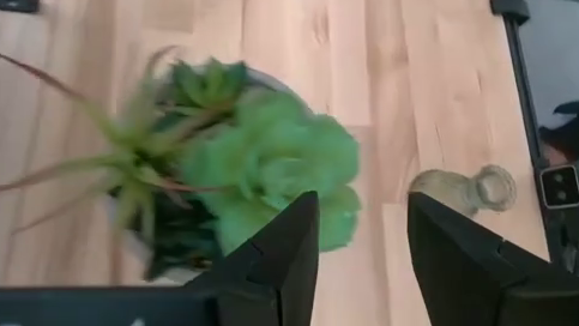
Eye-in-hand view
Is the plant seen at (243, 165) out past 0.08 metres from the camera? Return JSON.
Answer: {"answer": true}
For the spot at (252, 119) and the spot at (434, 149), which is farther from the camera? Return JSON.
Answer: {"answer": "spot at (434, 149)"}
Give me the depth of the spot at (552, 72). (in m) Return JSON.
Answer: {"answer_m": 1.623}
